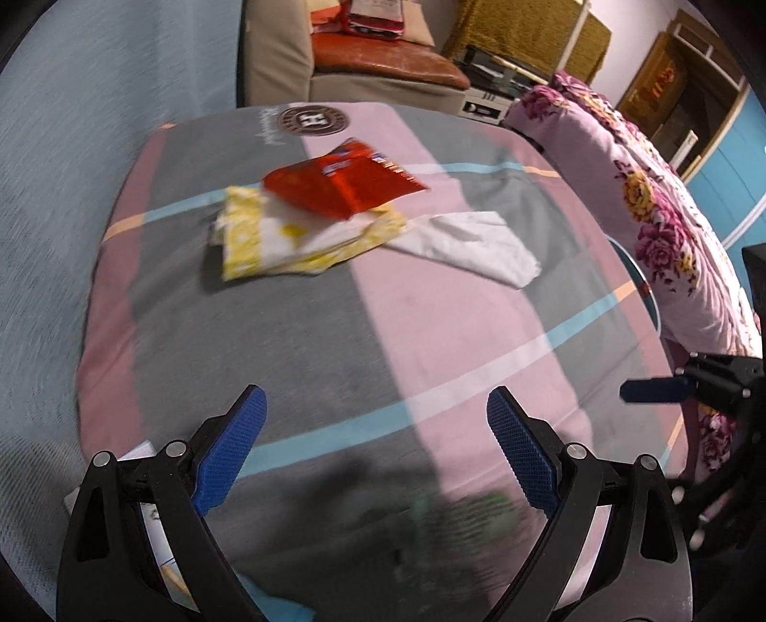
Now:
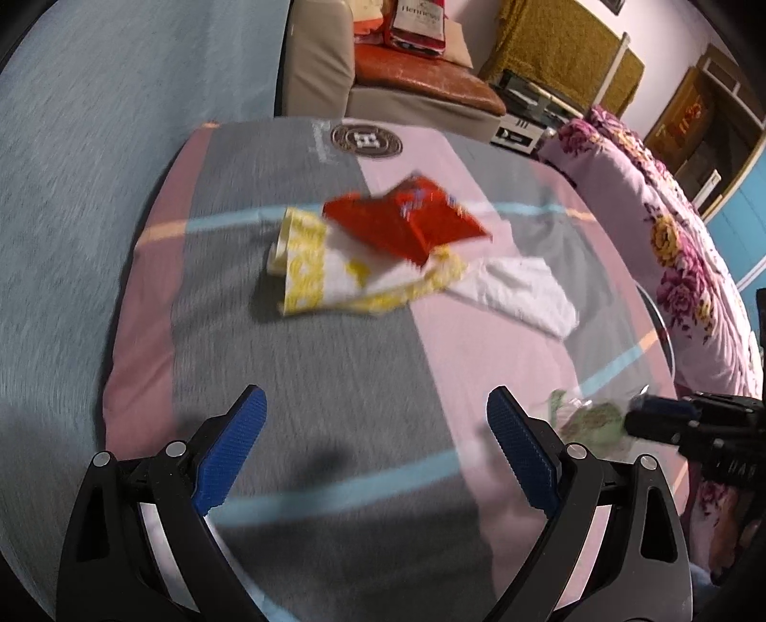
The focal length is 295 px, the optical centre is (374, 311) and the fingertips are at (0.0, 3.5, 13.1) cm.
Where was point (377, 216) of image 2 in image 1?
[306, 180]
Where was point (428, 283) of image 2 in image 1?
[366, 239]
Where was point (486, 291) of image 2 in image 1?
[431, 245]
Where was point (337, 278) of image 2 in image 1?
[273, 242]
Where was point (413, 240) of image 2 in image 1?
[338, 197]
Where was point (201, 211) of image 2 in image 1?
[157, 203]
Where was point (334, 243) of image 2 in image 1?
[271, 212]
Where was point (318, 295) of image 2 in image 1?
[256, 259]
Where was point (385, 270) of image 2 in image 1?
[320, 230]
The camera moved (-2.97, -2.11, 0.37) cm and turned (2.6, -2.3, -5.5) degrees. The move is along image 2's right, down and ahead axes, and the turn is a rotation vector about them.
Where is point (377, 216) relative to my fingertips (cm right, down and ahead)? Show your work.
Match in image 1: (306, 180)
Lens distortion: too large to triangulate
Depth ~ 16.6 cm
Right of the camera ~ 0.2 cm
Down from the camera ~ -5.6 cm
Offset = (right, down, depth) - fingertips = (0.2, -5.6, 16.6) - (0.0, 3.5, 13.1) = (0.2, -9.1, 3.5) cm
Between the fingers? no
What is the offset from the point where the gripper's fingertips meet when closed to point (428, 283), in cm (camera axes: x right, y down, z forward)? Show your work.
Match in image 1: (366, 239)
Lens distortion: small
Without the rotation = (366, 239) rotated by (-2.6, 2.3, 5.5) degrees = (384, 253)
Shift in x = 384 - 428 = -44 px
Pixels from centre = 384 - 374 = 10 px
Depth = (focal length * move right - pixels from centre * move ahead) / shift = (295 * (-2.97) - 10 * 0.37) / (-44) = (-876.15 - 3.7) / (-44) = -879.85 / (-44) = 20.0 cm
Right of the camera = (x - centre x) * depth / focal length = (428 - 374) * 20.0 / 295 = 3.7 cm
Down from the camera = (y - centre y) * depth / focal length = (283 - 311) * 20.0 / 295 = -1.9 cm
Offset = (right, down, depth) - fingertips = (3.7, -1.9, 20.0) - (0.0, 3.5, 13.1) = (3.7, -5.4, 6.9) cm
Between the fingers? no
